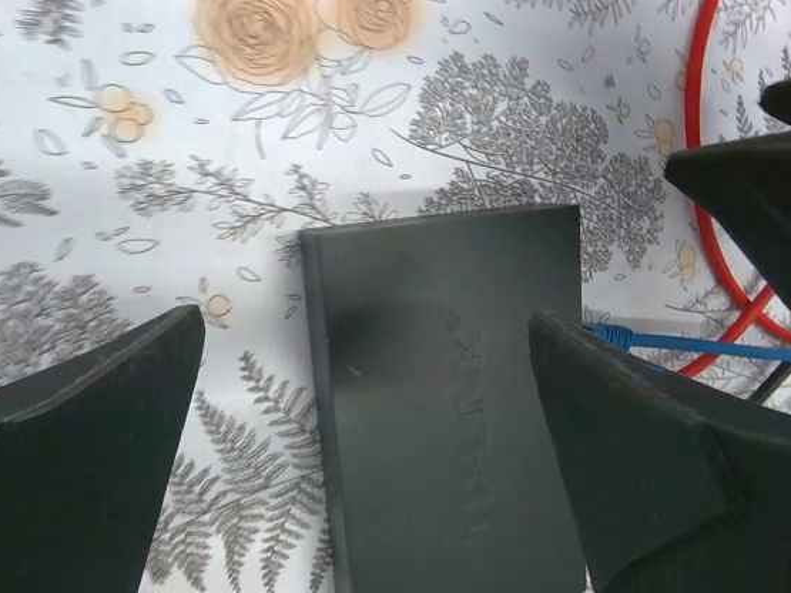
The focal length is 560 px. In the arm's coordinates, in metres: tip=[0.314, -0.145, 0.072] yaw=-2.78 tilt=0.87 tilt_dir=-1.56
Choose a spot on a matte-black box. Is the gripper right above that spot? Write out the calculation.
Matte-black box: pixel (448, 501)
Spot straight below the gripper: (332, 307)
Gap right in the image ≈ 0.044 m
Gap up in the image ≈ -0.072 m
Image right, in the arm's axes = (cos(yaw), sin(yaw)) = (cos(-2.78), sin(-2.78)) = (-0.935, -0.354)
Image up, in the arm's axes = (-sin(yaw), cos(yaw)) = (0.354, -0.935)
Move = gap right × image right + gap up × image up = 0.044 × (-0.935, -0.354) + (-0.072) × (0.354, -0.935) = (-0.067, 0.052) m
Goal = tip + move = (0.314, -0.145) + (-0.067, 0.052) = (0.247, -0.093) m
Length of the move = √((-0.067)² + 0.052²) = 0.085 m
Lined up (within 0.02 m)? 0.085 ≥ 0.02, so no
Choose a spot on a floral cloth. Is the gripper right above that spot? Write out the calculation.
Floral cloth: pixel (167, 90)
Spot straight below the gripper: (332, 307)
Gap right in the image ≈ -0.046 m
Gap up in the image ≈ 0.068 m
Image right, in the arm's axes = (cos(yaw), sin(yaw)) = (cos(-2.78), sin(-2.78)) = (-0.935, -0.354)
Image up, in the arm's axes = (-sin(yaw), cos(yaw)) = (0.354, -0.935)
Move = gap right × image right + gap up × image up = -0.046 × (-0.935, -0.354) + 0.068 × (0.354, -0.935) = (0.067, -0.047) m
Goal = tip + move = (0.314, -0.145) + (0.067, -0.047) = (0.381, -0.192) m
Length of the move = √(0.067² + (-0.047)²) = 0.082 m
Lined up (within 0.02 m)? 0.082 ≥ 0.02, so no
